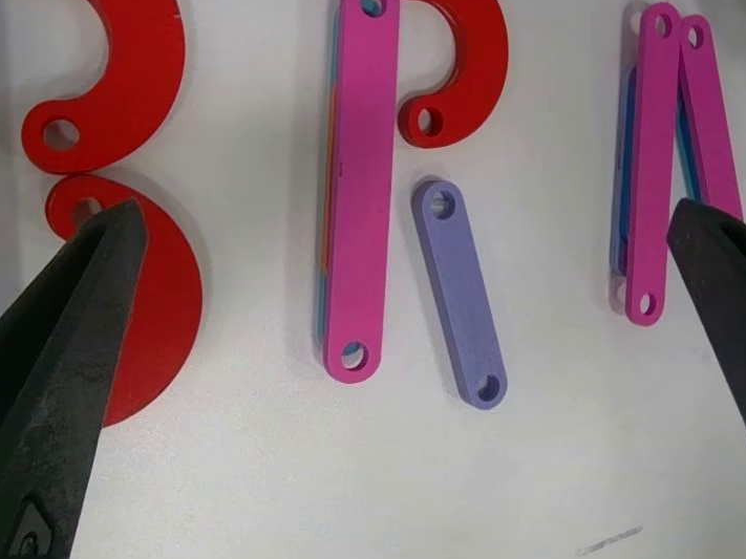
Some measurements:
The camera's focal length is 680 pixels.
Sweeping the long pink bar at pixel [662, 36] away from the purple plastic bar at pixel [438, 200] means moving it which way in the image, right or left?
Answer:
right
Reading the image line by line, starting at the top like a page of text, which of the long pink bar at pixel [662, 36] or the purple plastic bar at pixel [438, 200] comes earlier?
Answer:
the long pink bar
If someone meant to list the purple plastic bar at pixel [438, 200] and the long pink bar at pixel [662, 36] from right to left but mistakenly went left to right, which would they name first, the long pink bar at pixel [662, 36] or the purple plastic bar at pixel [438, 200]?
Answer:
the purple plastic bar
